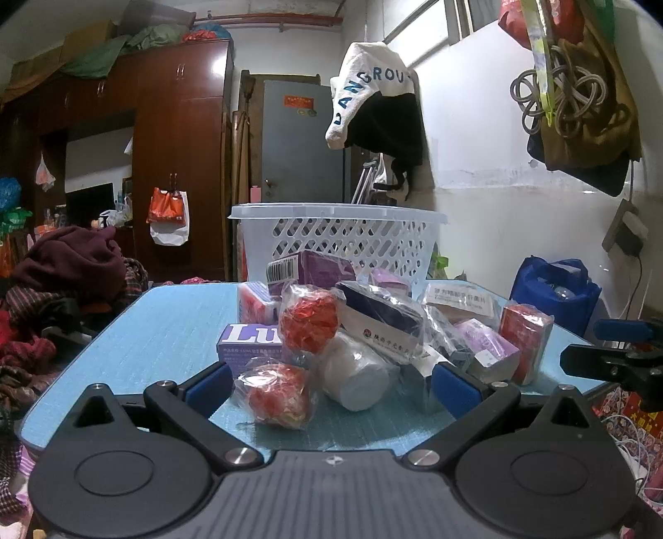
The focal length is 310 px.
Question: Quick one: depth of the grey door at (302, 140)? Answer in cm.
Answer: 254.5 cm, roughly.

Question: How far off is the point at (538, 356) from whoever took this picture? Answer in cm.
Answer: 21.4 cm from the camera.

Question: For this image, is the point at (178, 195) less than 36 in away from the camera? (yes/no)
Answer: No

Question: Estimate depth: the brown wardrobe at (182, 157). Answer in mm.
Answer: 2067 mm from the camera.

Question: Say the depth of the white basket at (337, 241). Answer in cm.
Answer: The camera is 36.1 cm from the white basket at (337, 241).

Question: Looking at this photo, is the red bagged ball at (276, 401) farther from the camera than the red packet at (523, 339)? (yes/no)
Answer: No

